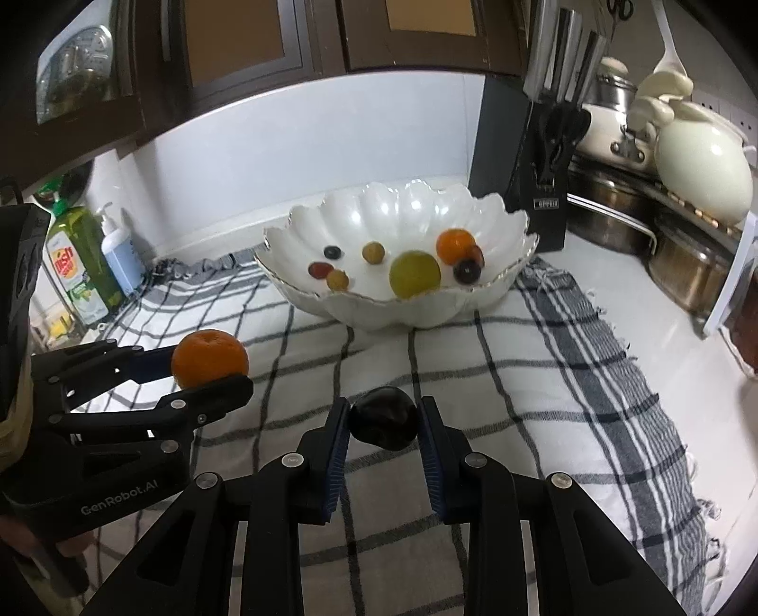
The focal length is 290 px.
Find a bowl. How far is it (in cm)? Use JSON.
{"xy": [406, 219], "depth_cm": 38.6}
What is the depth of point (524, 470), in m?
0.15
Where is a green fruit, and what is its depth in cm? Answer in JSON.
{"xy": [414, 272], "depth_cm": 25.1}
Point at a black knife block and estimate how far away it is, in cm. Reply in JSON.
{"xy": [506, 150], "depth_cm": 27.7}
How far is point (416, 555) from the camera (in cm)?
12.2
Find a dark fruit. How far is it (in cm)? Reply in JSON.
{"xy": [383, 418], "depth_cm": 11.1}
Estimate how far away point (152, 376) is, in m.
0.13
